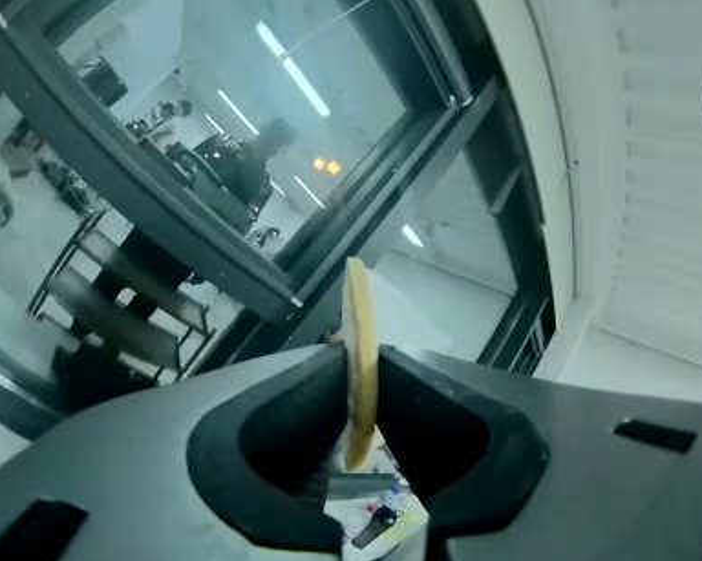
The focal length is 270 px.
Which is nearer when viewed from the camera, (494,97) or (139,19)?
(139,19)

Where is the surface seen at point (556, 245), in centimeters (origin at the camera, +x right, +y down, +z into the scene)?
(131.5, -16.5, 152.3)

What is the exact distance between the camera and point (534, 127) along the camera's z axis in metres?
0.919

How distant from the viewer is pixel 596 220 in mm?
1541

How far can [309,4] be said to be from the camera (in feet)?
1.652

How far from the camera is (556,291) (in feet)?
6.057

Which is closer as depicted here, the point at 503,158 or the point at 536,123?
the point at 536,123

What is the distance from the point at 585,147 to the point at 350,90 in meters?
1.449

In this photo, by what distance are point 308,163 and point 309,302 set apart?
365mm

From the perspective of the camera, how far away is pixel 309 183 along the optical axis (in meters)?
0.708

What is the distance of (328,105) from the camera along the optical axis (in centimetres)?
65.1

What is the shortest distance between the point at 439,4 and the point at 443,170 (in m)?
0.554

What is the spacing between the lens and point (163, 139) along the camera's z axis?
18.06 inches

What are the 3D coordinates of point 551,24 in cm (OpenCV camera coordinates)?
(91.7, -107.6, 71.4)

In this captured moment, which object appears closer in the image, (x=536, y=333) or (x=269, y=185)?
(x=269, y=185)

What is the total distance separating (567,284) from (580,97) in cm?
162.9

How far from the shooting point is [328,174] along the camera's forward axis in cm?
72.7

